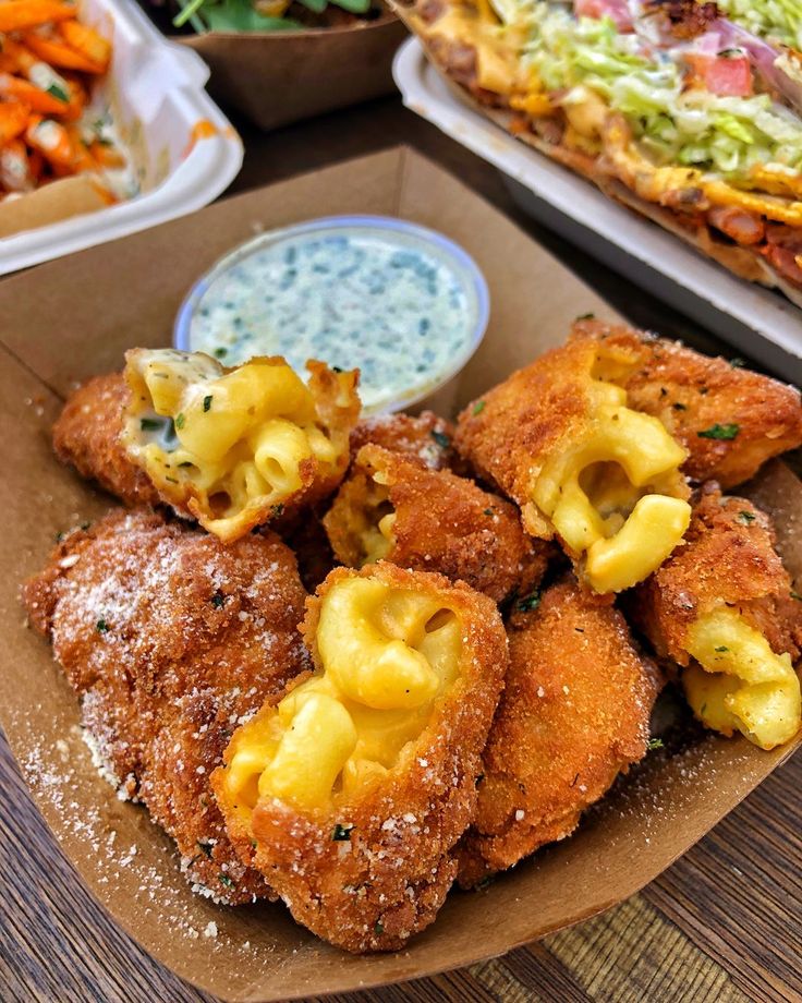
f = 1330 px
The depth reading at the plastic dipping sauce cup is 12.5 inches.
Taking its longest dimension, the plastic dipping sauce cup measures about 2.8 inches.
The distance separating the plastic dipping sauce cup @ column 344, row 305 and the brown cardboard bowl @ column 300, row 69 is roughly 3.9 inches.
